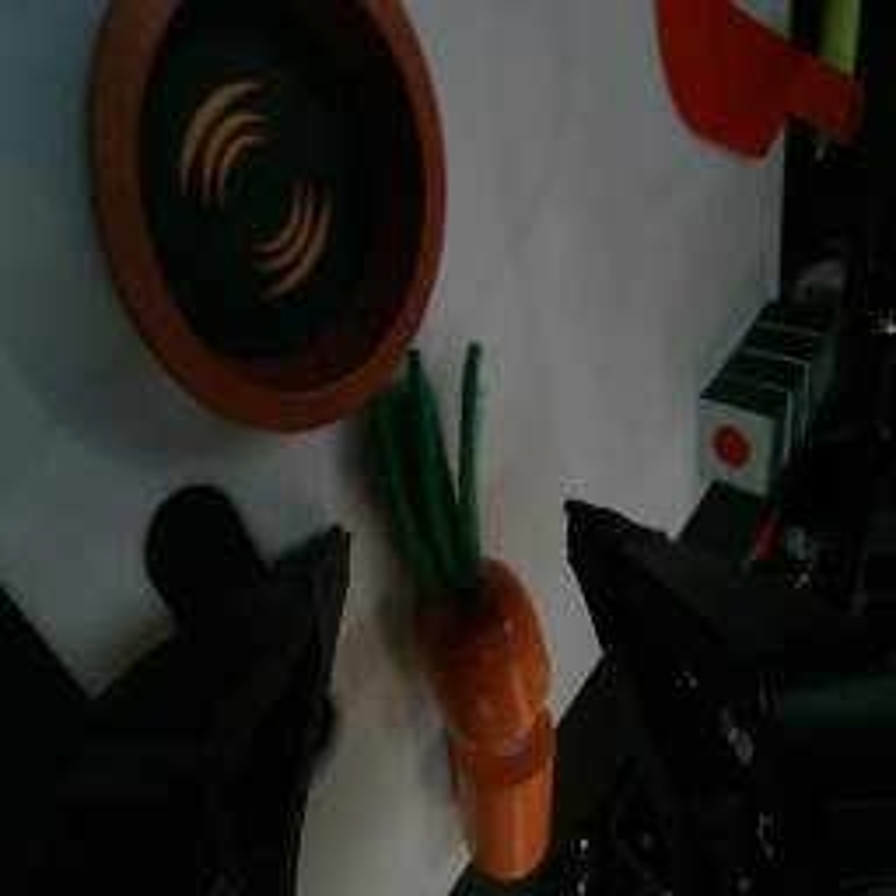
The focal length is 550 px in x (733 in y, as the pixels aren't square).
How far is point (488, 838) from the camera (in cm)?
18.7
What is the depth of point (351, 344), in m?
0.117
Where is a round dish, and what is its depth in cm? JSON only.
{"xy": [267, 176], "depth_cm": 10.7}
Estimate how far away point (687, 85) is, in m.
0.220
